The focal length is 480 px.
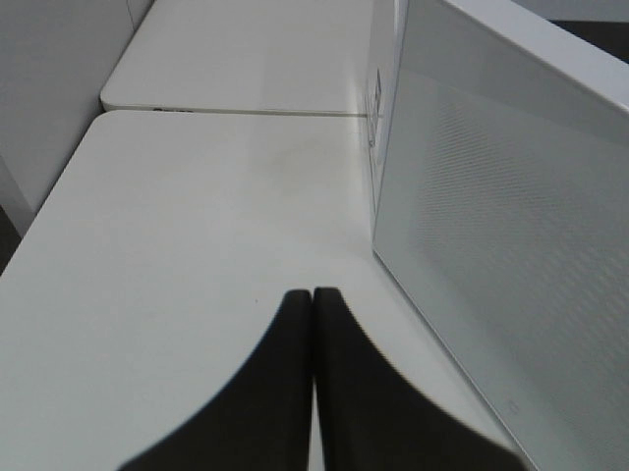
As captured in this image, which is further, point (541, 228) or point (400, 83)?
point (400, 83)

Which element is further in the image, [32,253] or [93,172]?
[93,172]

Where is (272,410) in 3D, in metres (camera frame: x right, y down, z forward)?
(-0.006, 0.028, 0.070)

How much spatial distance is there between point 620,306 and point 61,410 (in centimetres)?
37.1

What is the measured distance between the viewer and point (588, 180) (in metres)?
0.228

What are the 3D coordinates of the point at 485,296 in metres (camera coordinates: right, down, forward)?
(0.115, 0.055, 0.325)

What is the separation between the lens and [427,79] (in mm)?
314

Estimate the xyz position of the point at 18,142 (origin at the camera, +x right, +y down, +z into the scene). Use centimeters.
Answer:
(-29.4, -7.1, 48.9)

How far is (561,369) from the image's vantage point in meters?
0.281

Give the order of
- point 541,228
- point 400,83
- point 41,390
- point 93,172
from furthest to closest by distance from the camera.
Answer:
point 93,172 > point 41,390 > point 400,83 > point 541,228

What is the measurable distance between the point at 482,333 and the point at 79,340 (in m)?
0.319

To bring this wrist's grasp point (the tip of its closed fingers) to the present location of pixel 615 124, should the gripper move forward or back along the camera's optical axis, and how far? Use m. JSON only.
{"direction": "forward", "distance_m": 0.085}

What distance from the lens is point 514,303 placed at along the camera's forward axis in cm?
30.1

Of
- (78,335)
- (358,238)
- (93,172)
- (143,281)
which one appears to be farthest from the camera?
(93,172)

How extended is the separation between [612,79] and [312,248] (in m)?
0.308

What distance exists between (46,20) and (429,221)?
0.476 metres

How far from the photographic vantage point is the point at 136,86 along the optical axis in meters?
0.692

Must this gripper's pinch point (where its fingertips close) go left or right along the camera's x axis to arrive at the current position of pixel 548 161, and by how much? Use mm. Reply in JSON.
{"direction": "right", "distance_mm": 119}

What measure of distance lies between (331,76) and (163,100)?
0.242 metres

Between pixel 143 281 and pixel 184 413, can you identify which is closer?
pixel 184 413

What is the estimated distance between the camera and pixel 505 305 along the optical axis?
12.19 inches

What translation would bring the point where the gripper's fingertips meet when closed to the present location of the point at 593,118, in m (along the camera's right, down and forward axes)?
(0.123, -0.074, 0.094)

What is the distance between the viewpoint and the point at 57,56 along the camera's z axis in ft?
1.849

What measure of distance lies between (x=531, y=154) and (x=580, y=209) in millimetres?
37

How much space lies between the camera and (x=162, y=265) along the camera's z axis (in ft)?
1.519

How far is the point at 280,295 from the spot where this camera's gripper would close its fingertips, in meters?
0.320

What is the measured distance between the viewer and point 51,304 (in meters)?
0.431
